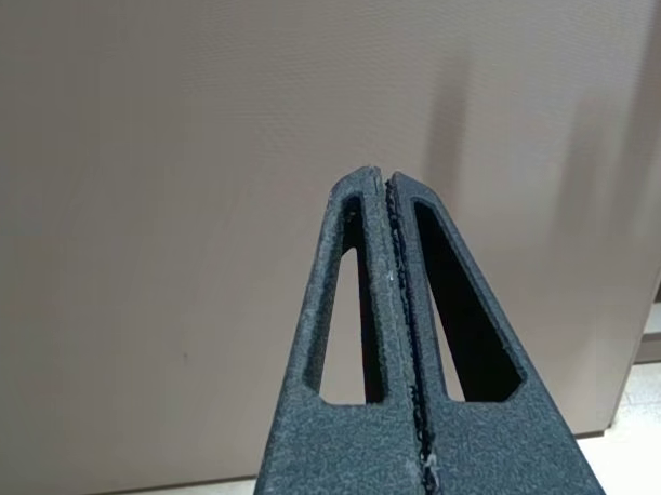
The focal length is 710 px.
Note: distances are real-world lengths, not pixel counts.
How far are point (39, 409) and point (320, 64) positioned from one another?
18.87 inches

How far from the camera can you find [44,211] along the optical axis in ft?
1.869

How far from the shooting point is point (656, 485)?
83.9 cm

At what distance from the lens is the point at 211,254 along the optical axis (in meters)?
0.621

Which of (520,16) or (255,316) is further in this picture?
(255,316)

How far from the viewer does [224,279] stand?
64.3cm

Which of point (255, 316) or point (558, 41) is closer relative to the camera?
point (558, 41)

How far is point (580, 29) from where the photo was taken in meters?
0.519

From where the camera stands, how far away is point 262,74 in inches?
20.21

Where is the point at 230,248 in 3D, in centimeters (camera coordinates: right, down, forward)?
(-8.9, 0.1, 61.8)

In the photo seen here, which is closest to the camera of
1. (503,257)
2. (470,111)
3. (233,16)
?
(233,16)

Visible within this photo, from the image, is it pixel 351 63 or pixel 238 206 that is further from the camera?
pixel 238 206

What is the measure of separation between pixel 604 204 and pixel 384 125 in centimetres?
22.9

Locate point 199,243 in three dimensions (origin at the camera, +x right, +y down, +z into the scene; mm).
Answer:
(-115, -3, 612)

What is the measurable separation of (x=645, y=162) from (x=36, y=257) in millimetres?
534

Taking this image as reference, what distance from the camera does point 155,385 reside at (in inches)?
28.64

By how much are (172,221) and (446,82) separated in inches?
9.90

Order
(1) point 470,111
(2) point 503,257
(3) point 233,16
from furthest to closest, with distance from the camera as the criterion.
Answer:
1. (2) point 503,257
2. (1) point 470,111
3. (3) point 233,16

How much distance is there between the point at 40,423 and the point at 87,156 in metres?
0.355

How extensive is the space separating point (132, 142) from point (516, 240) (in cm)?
35.2

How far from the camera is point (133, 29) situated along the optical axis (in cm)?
47.9

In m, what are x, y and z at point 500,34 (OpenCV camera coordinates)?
(0.124, -0.157, 0.513)

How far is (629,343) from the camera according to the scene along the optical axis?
777 mm
